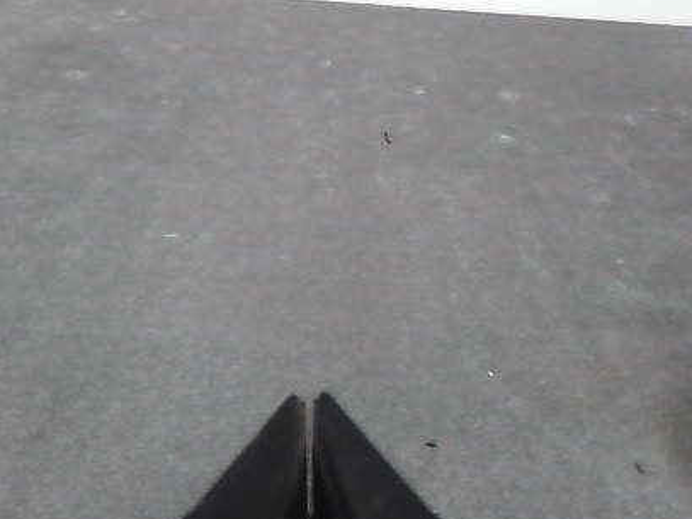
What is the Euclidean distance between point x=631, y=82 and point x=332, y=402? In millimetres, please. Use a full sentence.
The straight-line distance between point x=631, y=82 and point x=332, y=402 is 551 mm.
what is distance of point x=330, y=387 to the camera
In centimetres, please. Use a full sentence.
Point x=330, y=387 sits 29.9 cm from the camera.
